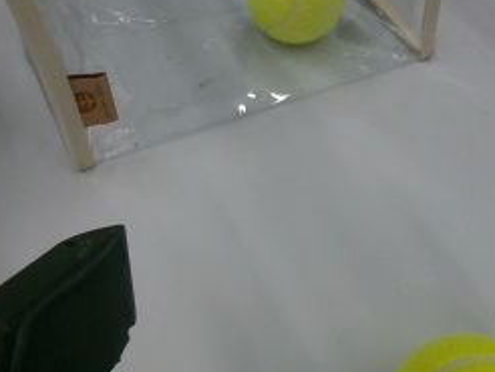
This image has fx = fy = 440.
[request] If this photo were rotated 180 degrees, would the small brown tag seen at column 91, row 89 end up to the left or right of the yellow-green tennis ball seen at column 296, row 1?
[reply] Right
[request] To make the small brown tag seen at column 91, row 89 bump the yellow-green tennis ball by a sideways shove, should the shove go rightward or leftward, as the camera sees it?
[reply] Rightward
[request] If the items were numbered upward starting from the bottom of the picture, which of the yellow-green tennis ball or the small brown tag seen at column 91, row 89 gets the smaller number?
[reply] The small brown tag
